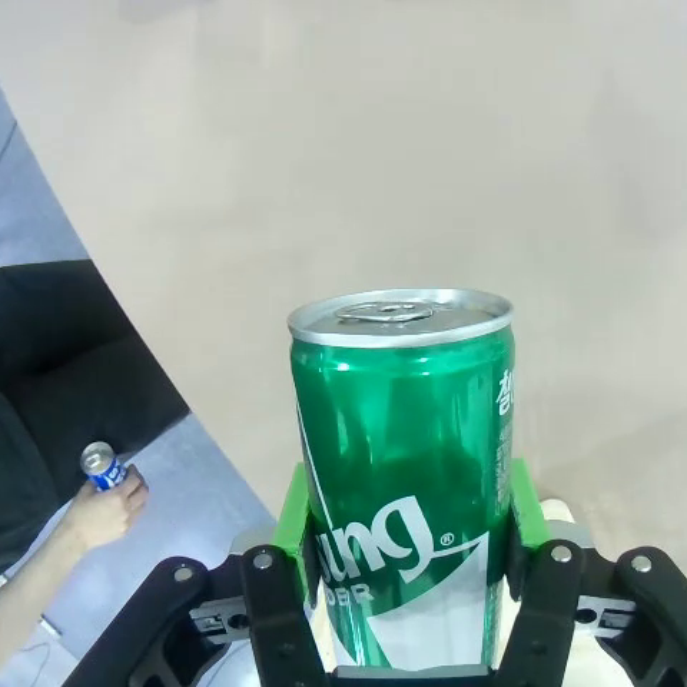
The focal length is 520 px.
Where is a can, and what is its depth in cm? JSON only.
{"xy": [404, 371], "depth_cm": 9.7}
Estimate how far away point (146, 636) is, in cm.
7.8
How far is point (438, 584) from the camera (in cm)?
11.1
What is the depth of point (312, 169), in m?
0.341
